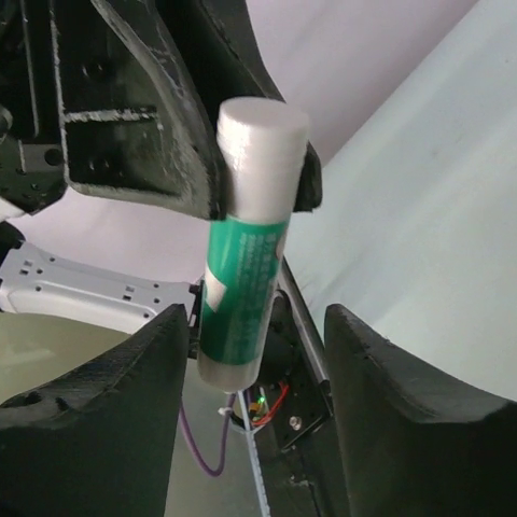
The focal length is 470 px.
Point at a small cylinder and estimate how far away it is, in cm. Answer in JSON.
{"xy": [263, 128], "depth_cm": 9.2}
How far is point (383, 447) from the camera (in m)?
0.080
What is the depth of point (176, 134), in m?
0.104
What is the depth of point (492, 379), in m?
0.367
